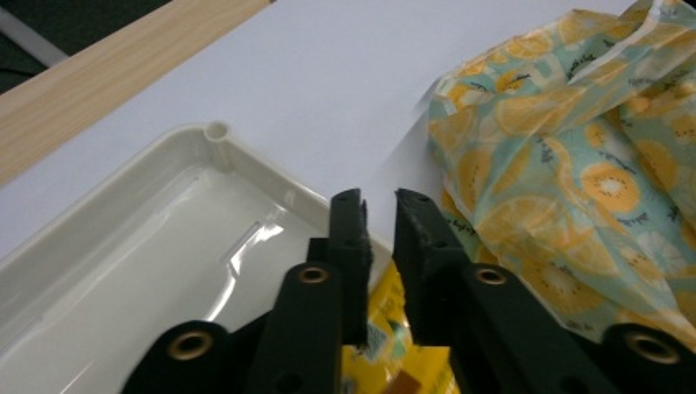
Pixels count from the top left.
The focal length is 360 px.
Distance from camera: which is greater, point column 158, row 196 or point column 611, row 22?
point column 611, row 22
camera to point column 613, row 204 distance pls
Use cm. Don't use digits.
twenty-eight centimetres
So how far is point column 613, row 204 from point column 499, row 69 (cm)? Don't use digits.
fifteen centimetres
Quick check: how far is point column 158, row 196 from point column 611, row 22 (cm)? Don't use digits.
thirty-nine centimetres
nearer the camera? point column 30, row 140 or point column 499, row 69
point column 30, row 140
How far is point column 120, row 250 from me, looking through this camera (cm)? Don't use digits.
twenty-two centimetres
